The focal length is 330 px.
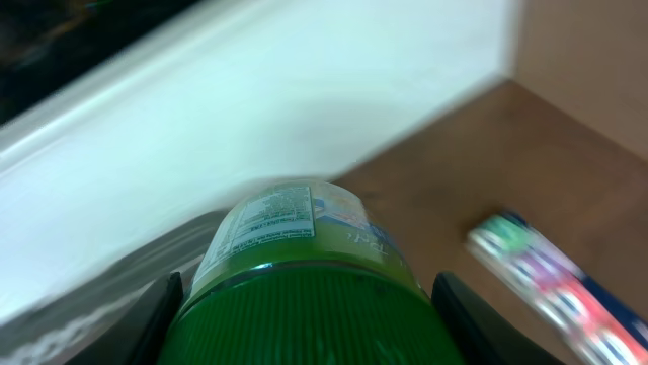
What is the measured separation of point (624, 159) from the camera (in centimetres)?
51.8

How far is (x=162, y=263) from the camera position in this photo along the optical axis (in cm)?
36.1

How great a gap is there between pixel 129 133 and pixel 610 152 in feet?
2.406

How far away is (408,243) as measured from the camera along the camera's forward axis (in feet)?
1.824

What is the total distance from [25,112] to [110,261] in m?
0.279

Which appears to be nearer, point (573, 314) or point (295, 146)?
point (573, 314)

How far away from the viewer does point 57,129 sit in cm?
40.0

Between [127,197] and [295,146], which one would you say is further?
[295,146]

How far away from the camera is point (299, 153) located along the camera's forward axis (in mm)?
594

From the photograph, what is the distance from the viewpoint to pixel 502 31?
0.602 meters

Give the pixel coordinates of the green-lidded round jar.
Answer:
(294, 234)

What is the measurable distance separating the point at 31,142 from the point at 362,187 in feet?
1.663

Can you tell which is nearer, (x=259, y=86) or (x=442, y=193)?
(x=259, y=86)

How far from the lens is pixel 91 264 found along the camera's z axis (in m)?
0.555

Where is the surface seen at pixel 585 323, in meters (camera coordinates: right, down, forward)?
(0.305, 0.164, 0.374)

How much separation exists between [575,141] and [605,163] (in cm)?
5.8

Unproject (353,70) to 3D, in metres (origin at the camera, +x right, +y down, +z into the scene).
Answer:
(0.052, -0.176, 0.522)

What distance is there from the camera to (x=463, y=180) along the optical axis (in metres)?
0.587
